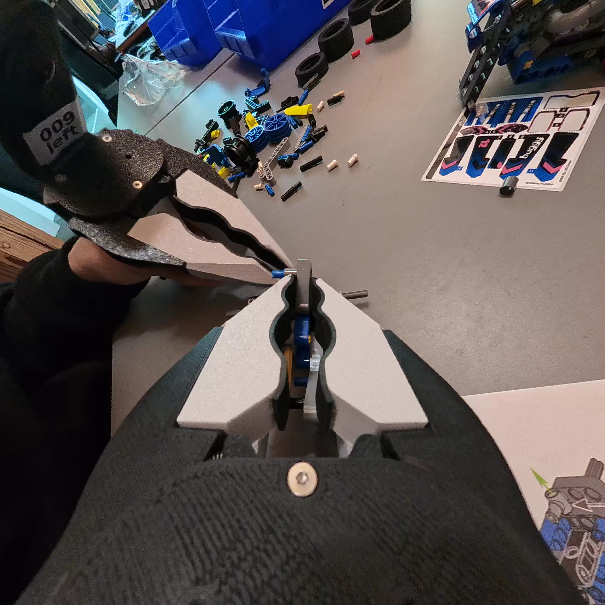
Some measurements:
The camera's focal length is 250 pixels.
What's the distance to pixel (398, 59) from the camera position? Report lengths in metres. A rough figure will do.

Approximately 0.27 meters.

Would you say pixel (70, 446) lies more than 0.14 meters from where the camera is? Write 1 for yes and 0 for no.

1

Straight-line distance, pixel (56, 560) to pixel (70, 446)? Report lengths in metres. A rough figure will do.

Approximately 0.22 meters.

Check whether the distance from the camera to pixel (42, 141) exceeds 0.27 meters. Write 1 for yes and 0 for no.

0

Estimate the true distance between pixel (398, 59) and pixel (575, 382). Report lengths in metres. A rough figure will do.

Approximately 0.34 meters.

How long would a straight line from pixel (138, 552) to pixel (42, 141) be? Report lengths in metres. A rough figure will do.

Approximately 0.20 meters.

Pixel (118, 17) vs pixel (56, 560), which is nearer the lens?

Pixel (56, 560).

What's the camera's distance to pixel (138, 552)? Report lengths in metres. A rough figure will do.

Approximately 0.04 meters.

